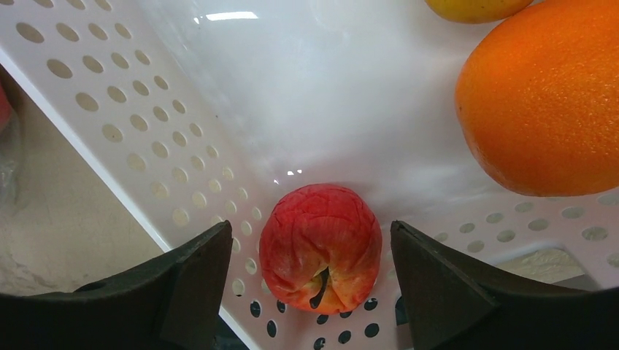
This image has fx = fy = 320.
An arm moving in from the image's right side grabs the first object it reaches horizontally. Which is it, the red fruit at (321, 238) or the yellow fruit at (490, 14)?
The yellow fruit
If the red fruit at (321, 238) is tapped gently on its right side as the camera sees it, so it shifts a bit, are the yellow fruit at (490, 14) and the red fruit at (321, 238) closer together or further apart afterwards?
Further apart
